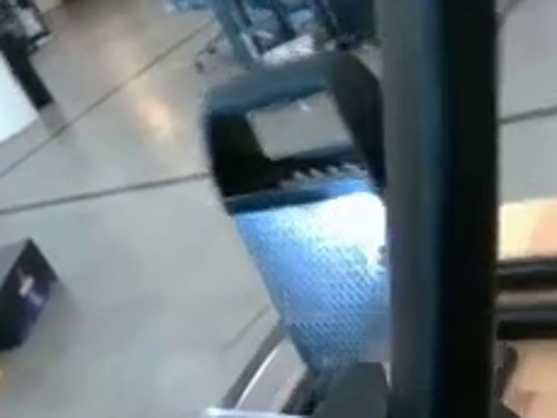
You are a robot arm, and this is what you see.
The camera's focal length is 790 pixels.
How far is the slim dark handle near (x=431, y=183) away from the spot at pixel (x=164, y=40)? Answer in a sentence.
Answer:
They're about 6.39 m apart.
closer to camera: the slim dark handle near (x=431, y=183) or the spot at pixel (x=117, y=113)? Tell me briefly.
Answer:
The slim dark handle near (x=431, y=183), it seems.
Depth ordering question: the spot at pixel (x=232, y=290) in front of the spot at pixel (x=3, y=18) relative to the camera? (yes/no)
Answer:
Yes
Does the spot at pixel (x=54, y=273) appear deeper in the image than the spot at pixel (x=25, y=105)? (yes/no)
Answer:
No
Taking 0.3 m as the threshold, is the spot at pixel (x=307, y=285) beyond it from the camera? (yes/no)
Answer:
Yes
How far would I have to move to get from the spot at pixel (x=307, y=285) to the spot at pixel (x=117, y=113) in a straight line? Tell me briefly.
Answer:
About 5.19 m, straight-line.
Find the depth of the spot at pixel (x=164, y=40). Answer in a sentence.
Answer:
It's roughly 6.26 m from the lens.
